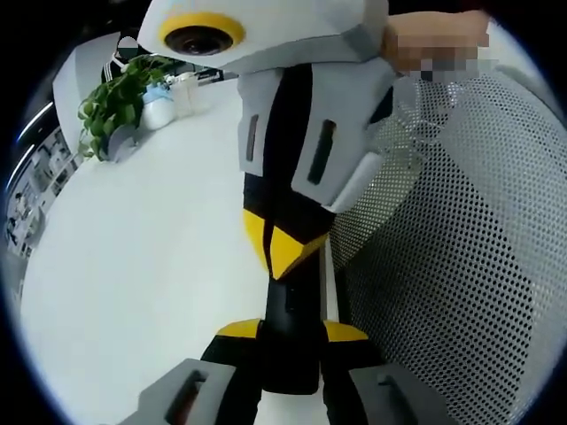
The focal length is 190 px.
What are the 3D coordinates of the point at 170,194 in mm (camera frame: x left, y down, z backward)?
(164, -42, -211)

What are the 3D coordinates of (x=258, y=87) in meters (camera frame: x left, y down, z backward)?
(0.018, -0.072, -0.076)

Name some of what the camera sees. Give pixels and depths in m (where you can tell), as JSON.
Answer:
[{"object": "white table", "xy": [132, 266]}, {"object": "green potted plant", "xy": [114, 106]}, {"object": "slim black remote control", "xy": [291, 328], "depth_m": 0.093}]

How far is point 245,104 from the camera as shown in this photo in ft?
0.283

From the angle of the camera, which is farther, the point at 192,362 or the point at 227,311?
the point at 227,311

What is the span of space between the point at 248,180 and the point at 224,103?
52.7cm

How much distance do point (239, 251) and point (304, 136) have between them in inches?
4.56

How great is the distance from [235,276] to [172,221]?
4.22 inches

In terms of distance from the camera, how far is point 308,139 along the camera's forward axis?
7.0 centimetres

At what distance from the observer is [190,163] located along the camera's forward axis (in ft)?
0.828

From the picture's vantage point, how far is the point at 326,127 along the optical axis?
0.064m

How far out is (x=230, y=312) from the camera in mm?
129

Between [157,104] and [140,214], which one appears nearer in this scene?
[140,214]

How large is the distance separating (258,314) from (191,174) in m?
0.211

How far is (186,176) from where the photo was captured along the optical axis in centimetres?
23.2

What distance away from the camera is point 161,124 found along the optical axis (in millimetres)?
399

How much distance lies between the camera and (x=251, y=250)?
16.3cm
